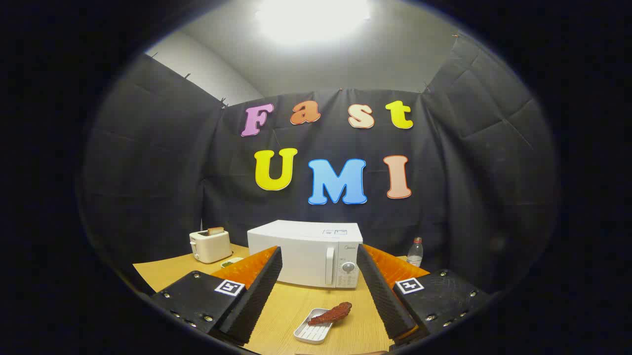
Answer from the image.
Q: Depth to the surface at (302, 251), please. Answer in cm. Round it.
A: Around 46 cm.
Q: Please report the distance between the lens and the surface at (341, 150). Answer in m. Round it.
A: Its depth is about 0.96 m.
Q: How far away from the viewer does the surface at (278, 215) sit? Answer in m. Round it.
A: I'd estimate 0.93 m.
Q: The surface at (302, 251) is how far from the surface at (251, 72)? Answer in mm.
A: I'd say 2941 mm.
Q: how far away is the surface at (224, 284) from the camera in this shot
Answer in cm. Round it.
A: 6 cm.
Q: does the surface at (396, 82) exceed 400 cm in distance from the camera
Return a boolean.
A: false
